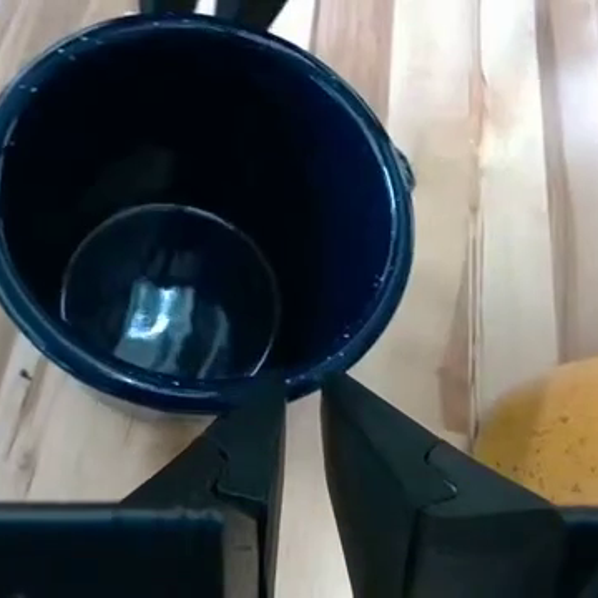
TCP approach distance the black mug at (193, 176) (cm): 6.7
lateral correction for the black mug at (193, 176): left
